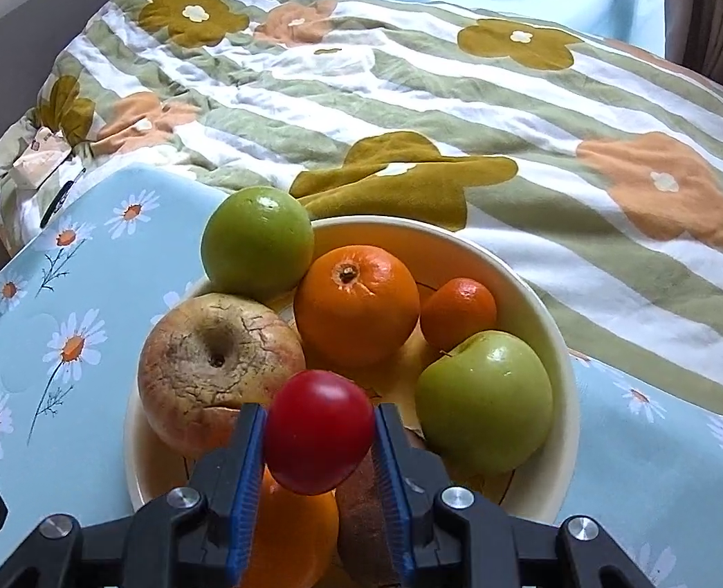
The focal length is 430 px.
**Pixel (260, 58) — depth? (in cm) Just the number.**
89.5

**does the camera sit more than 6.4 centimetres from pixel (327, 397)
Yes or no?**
Yes

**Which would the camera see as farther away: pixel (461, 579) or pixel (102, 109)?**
pixel (102, 109)

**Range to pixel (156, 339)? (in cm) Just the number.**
15.4

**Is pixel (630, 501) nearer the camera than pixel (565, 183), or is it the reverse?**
pixel (630, 501)

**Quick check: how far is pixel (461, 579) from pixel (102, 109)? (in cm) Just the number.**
106.0

